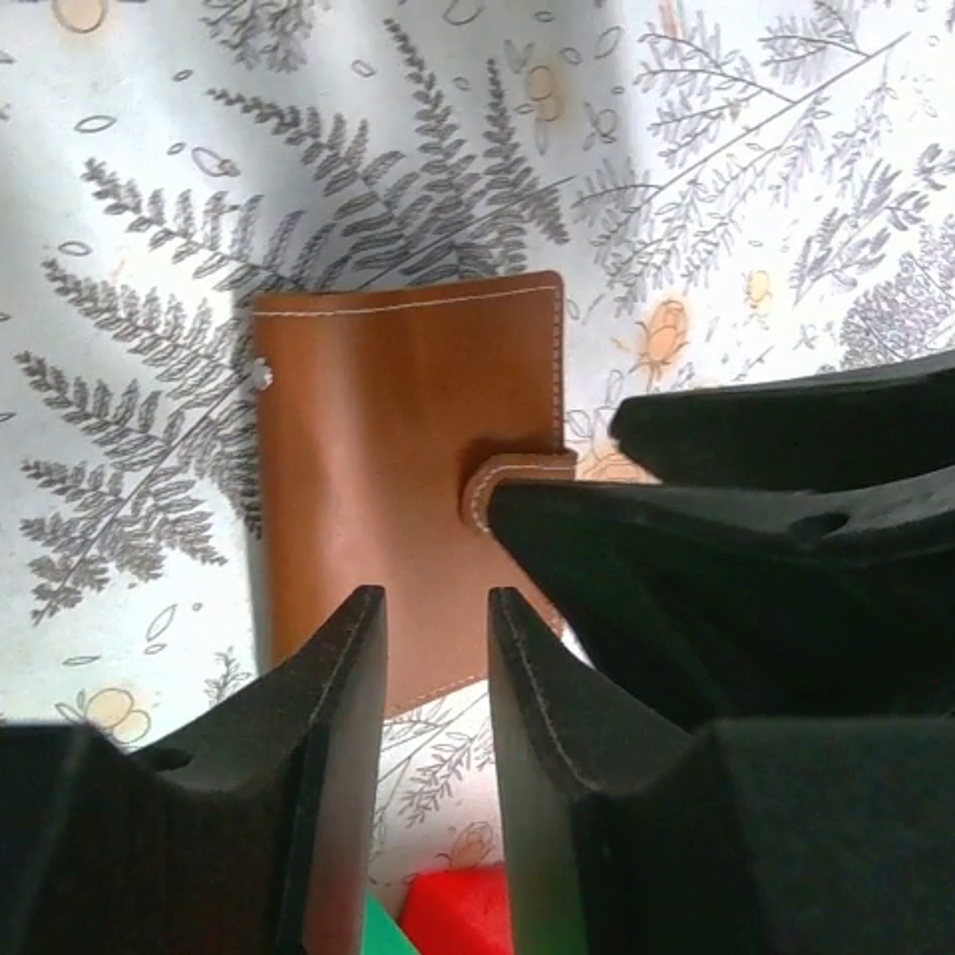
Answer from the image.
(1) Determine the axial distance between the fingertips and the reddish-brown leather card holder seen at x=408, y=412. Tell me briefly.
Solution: Roughly 5.8 cm.
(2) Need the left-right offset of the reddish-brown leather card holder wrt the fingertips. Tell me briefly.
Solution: Probably 0.8 cm to the left.
